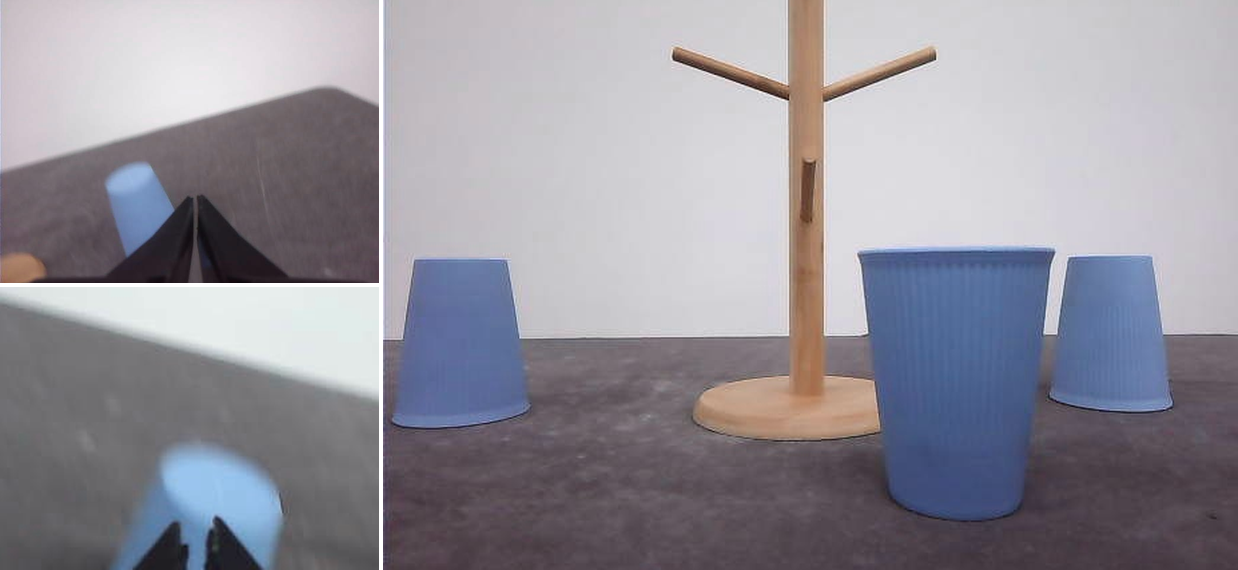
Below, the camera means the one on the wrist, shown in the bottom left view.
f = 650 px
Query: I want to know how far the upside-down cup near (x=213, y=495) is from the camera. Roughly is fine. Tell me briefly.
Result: I'd say 28cm.
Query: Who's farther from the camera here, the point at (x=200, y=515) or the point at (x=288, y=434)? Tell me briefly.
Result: The point at (x=288, y=434) is farther.
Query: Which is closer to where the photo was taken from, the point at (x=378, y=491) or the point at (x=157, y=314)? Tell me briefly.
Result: The point at (x=378, y=491), by the look of it.
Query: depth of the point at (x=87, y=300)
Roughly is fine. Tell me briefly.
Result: 73cm from the camera.
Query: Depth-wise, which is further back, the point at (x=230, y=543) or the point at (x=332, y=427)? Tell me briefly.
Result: My answer is the point at (x=332, y=427).
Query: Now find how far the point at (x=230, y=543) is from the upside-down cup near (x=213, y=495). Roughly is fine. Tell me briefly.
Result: I'd say 17cm.
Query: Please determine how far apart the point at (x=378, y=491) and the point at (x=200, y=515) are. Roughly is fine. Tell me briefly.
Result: approx 36cm
